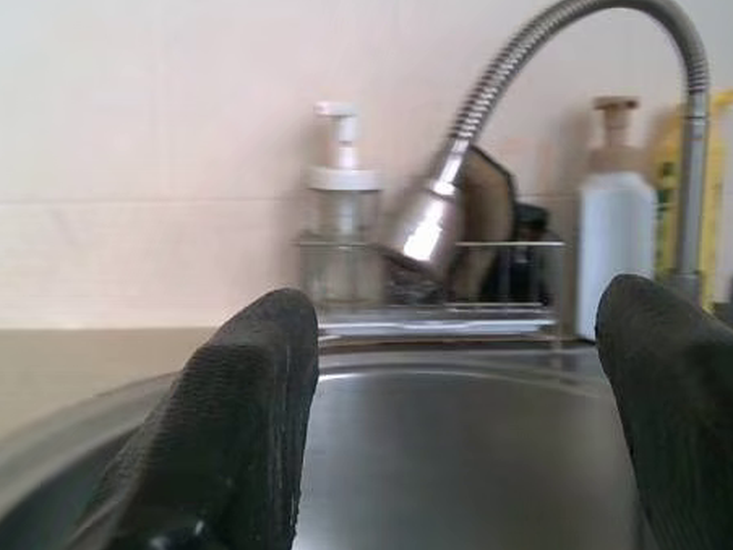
Q: How far apart are point (409, 422) and point (205, 73) in real space, point to point? A rough figure will do.
A: 33 centimeters
Q: From this vantage point, how far off is point (205, 73)? A rough figure will do.
A: 55 centimeters
Q: depth of point (17, 98)
A rough figure will do.
A: 56 centimeters
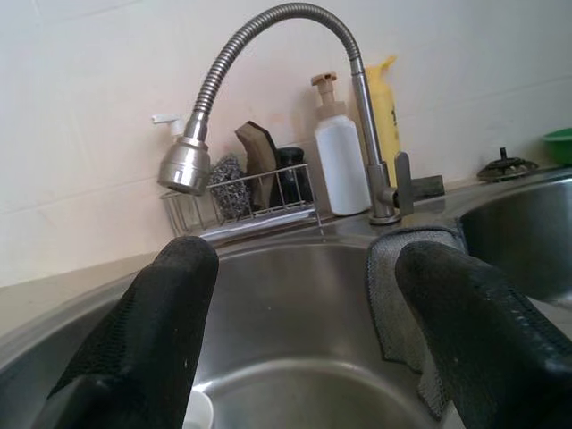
Q: How far apart are point (374, 78) and point (442, 286) in real space, point to point? A rough figure will do.
A: 46 centimeters
Q: From this vantage point, how far off is point (340, 130)? A rough figure will do.
A: 47 centimeters
Q: depth of point (37, 268)
A rough figure will do.
A: 56 centimeters
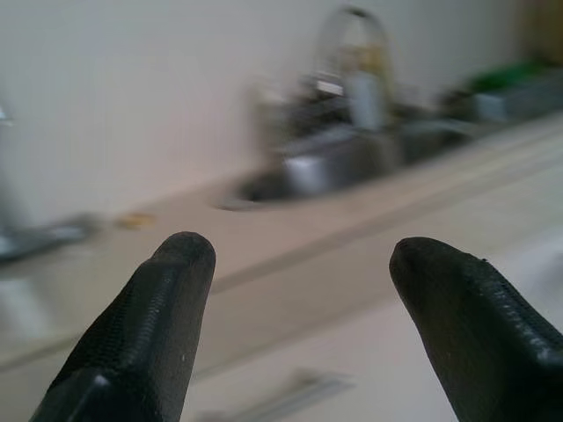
Q: How far apart are point (512, 309) and point (400, 39) in real space, point to point? A rough figure will do.
A: 95 centimeters
Q: From this vantage point, how far off is point (366, 158)? A rough figure will do.
A: 80 centimeters
Q: depth of point (400, 39)
A rough figure will do.
A: 88 centimeters
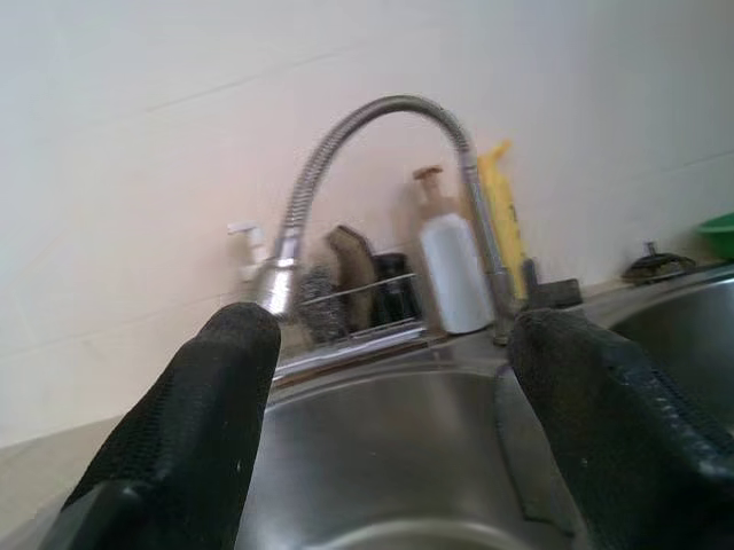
Q: How far apart are point (446, 339) and point (633, 323) in real space, point to point? A rough figure will do.
A: 19 centimeters
Q: From this vantage point, how far off is point (403, 47)? A rough figure will do.
A: 55 centimeters
Q: depth of point (633, 323)
A rough figure will do.
A: 46 centimeters
